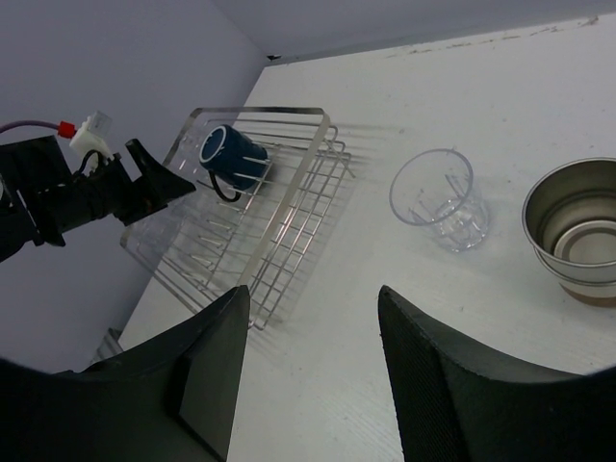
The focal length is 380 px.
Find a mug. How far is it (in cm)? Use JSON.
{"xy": [231, 154], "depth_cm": 60.7}
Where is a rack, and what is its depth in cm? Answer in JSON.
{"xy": [279, 212], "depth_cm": 45.8}
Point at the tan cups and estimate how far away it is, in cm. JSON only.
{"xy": [577, 231], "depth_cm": 30.3}
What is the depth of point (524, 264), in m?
0.359
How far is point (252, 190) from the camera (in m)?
0.683
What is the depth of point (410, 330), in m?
0.105
